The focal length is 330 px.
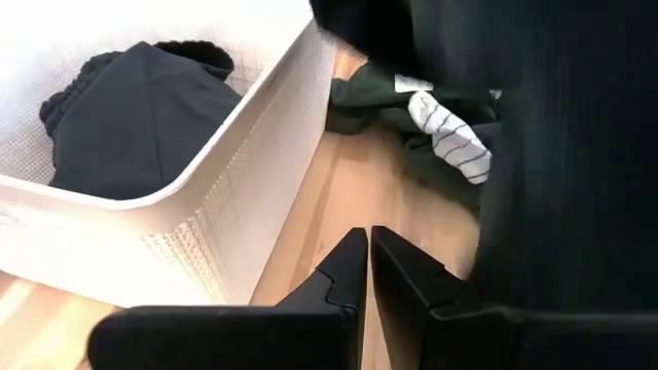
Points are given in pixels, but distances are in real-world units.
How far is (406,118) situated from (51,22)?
0.414 m

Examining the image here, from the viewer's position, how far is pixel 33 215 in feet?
0.564

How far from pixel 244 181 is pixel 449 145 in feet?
0.896

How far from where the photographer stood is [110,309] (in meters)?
0.318

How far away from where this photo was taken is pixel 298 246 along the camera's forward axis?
0.379 m

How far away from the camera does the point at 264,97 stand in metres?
0.210

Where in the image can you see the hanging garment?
[576, 154]

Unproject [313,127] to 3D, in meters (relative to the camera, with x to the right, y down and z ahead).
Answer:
(-0.022, -0.072, 0.399)

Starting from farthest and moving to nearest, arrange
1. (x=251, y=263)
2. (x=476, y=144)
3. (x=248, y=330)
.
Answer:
(x=476, y=144), (x=251, y=263), (x=248, y=330)

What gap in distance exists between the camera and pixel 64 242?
0.641 feet

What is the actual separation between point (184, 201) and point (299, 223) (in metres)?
0.249

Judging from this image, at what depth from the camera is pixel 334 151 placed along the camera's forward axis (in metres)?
0.487

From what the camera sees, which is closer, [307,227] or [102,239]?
[102,239]

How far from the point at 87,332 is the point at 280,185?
0.223m

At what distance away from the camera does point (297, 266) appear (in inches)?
14.29

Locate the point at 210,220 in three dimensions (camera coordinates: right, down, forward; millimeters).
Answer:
(-68, 18, 187)

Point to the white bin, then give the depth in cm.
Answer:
(236, 176), 20.7 cm

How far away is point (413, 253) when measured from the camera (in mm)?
84

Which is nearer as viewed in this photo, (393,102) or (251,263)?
(251,263)
